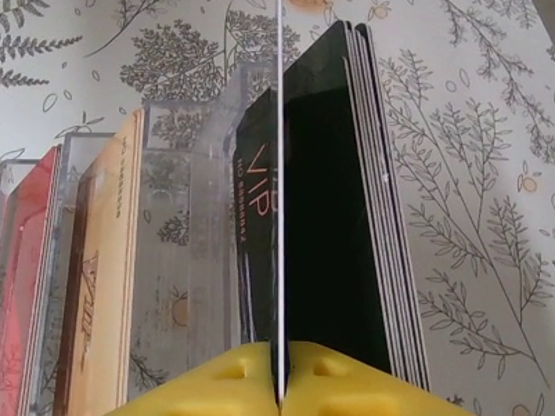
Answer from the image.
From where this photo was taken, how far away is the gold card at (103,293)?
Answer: 14.5 centimetres
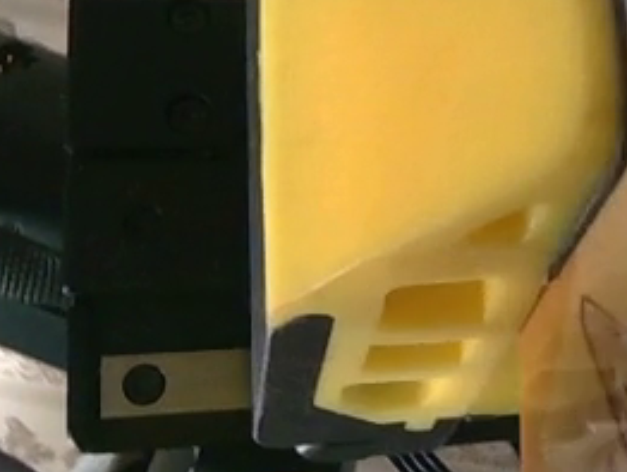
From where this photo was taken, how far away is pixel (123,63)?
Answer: 14.1 centimetres
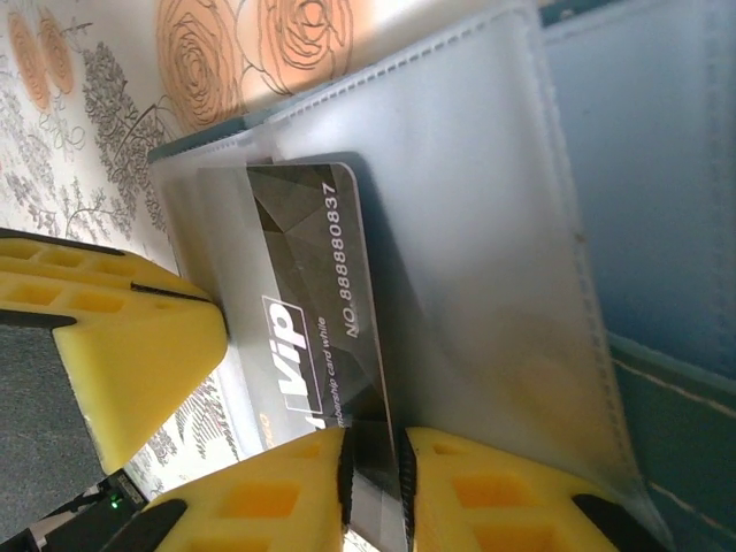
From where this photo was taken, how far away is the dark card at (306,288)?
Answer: 8.5 centimetres
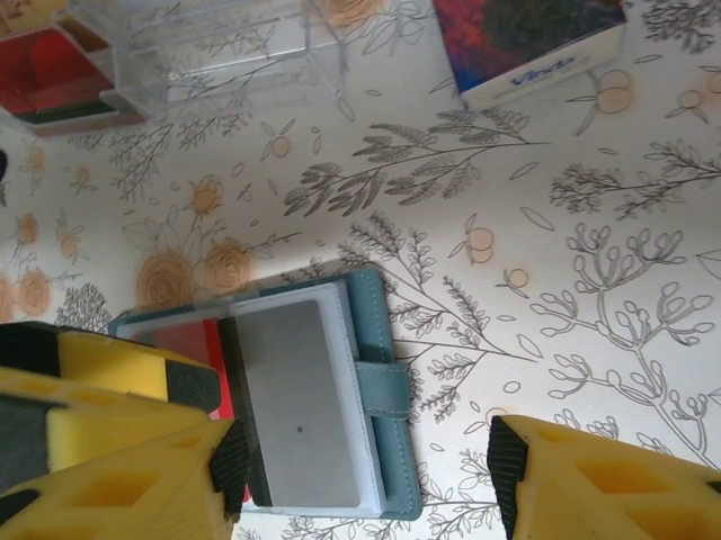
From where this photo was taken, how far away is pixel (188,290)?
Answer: 22.3 centimetres
